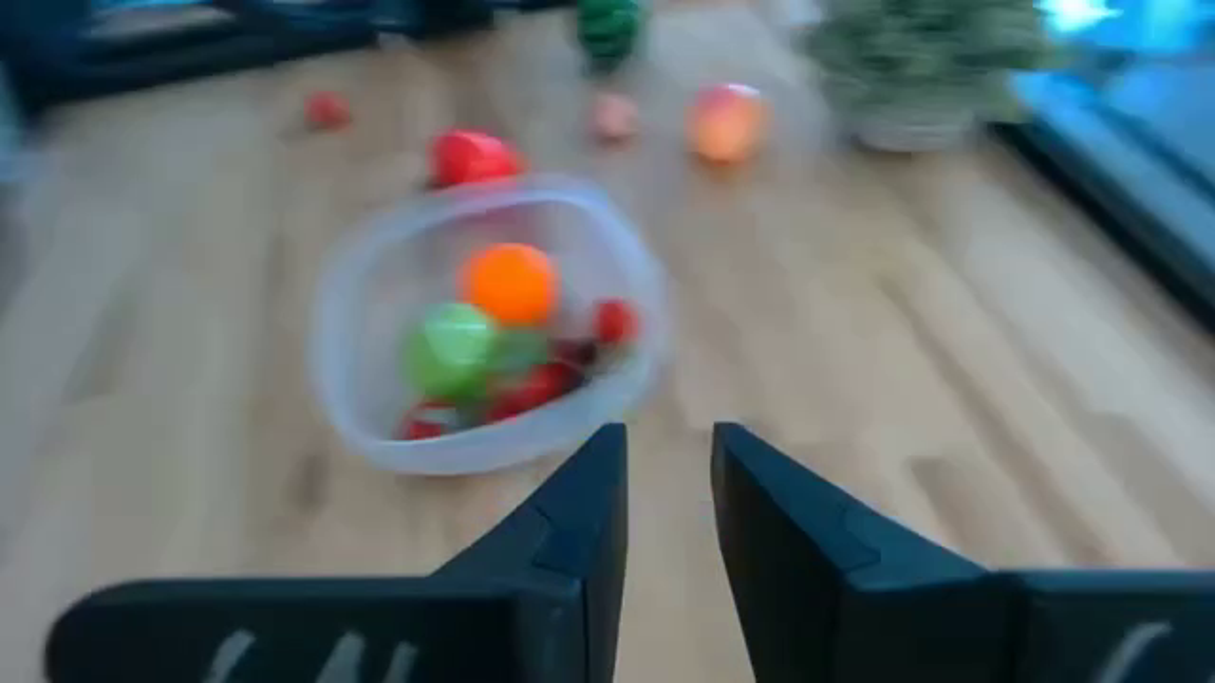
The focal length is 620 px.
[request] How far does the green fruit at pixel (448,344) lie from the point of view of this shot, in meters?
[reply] About 0.298 meters.
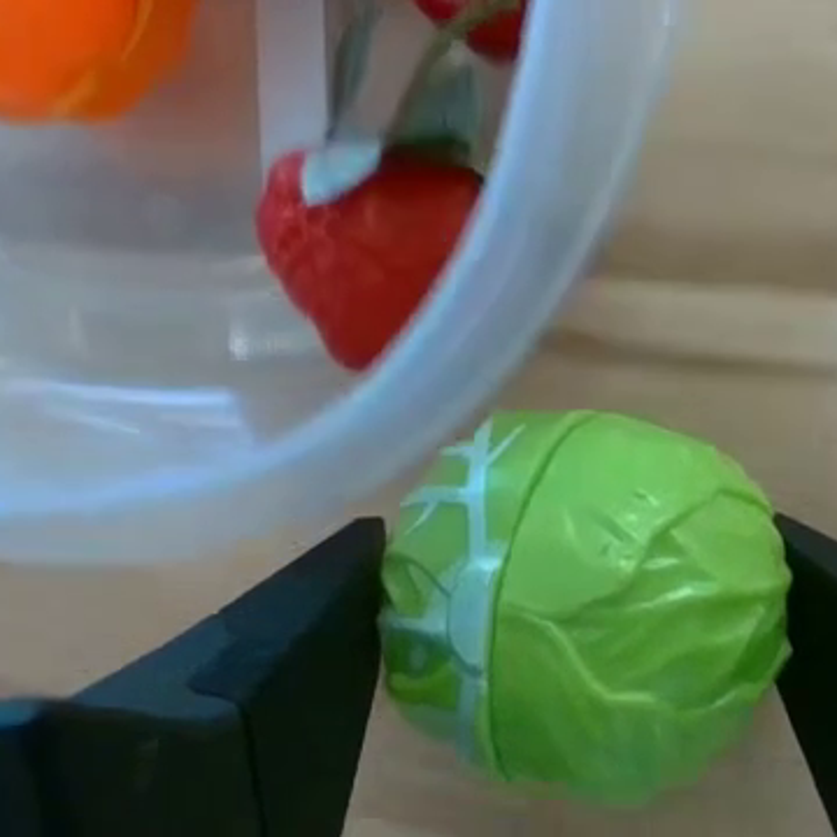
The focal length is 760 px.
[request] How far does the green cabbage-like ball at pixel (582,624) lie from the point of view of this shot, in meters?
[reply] About 0.078 meters.
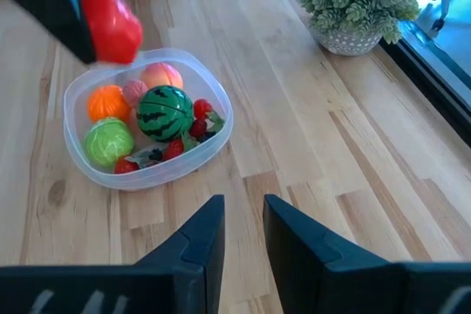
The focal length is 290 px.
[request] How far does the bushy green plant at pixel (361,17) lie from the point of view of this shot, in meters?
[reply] About 0.344 meters.
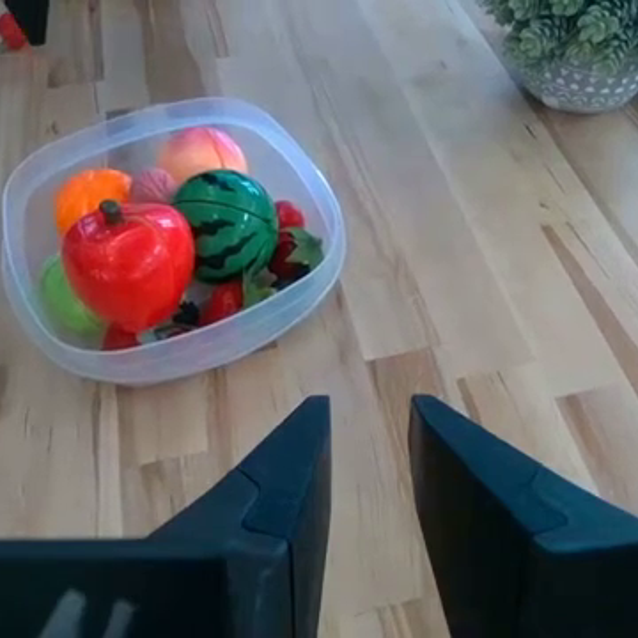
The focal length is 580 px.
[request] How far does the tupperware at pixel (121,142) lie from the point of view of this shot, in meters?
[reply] About 0.349 meters.
